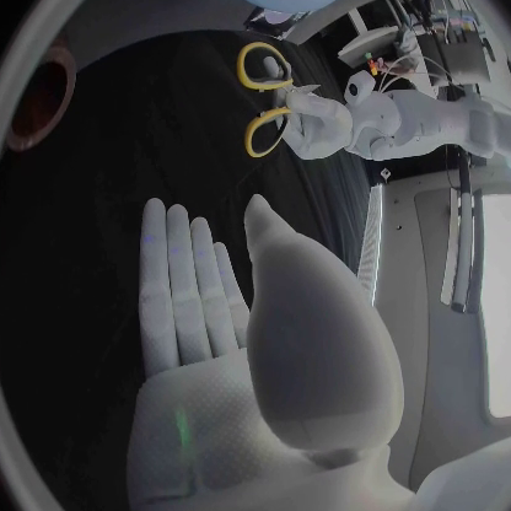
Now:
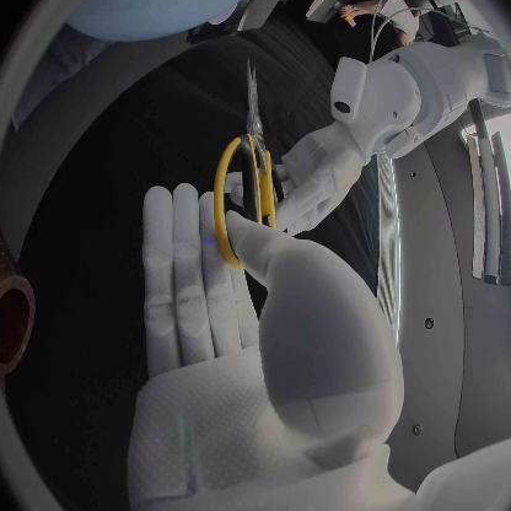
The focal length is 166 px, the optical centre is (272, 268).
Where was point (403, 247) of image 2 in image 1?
[378, 288]
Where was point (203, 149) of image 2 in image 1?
[221, 124]
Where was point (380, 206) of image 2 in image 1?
[363, 247]
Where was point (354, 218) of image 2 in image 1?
[337, 246]
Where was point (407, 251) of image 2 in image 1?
[381, 292]
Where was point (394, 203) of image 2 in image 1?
[377, 247]
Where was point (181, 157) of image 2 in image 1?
[200, 122]
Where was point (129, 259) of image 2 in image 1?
[129, 185]
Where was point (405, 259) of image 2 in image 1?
[378, 300]
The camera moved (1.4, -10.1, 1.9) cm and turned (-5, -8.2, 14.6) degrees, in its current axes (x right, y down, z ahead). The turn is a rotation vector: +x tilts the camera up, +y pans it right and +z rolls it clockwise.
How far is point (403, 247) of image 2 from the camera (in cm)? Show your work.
In image 1: (378, 288)
Lens distortion: too large to triangulate
Depth by eye ≈ 129.0 cm
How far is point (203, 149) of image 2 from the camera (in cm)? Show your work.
In image 1: (221, 124)
Lens distortion: too large to triangulate
Depth by eye ≈ 54.9 cm
